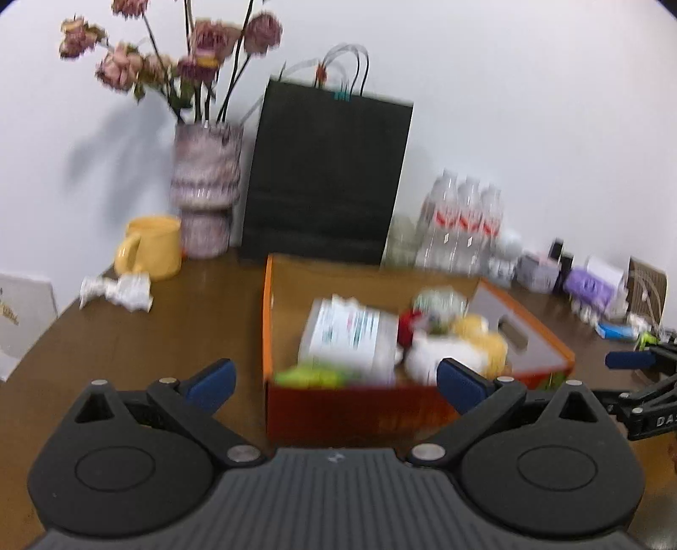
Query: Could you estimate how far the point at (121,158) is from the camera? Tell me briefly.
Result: The point at (121,158) sits 52.2 cm from the camera.
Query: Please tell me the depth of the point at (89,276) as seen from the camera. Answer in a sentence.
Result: The point at (89,276) lies at roughly 60.7 cm from the camera.
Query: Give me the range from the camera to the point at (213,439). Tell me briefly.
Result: The point at (213,439) sits 6.2 cm from the camera.
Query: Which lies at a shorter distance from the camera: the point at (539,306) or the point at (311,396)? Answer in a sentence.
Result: Between the point at (539,306) and the point at (311,396), the one closer to the camera is the point at (311,396).
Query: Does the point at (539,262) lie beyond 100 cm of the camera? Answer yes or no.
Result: No
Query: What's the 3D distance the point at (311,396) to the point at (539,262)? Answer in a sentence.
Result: As the crow flies, the point at (311,396) to the point at (539,262) is 74.2 cm.
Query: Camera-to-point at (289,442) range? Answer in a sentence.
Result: In camera coordinates, the point at (289,442) has a depth of 22.9 cm.
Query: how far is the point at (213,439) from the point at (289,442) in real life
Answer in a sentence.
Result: The estimated distance from the point at (213,439) to the point at (289,442) is 19.1 cm.
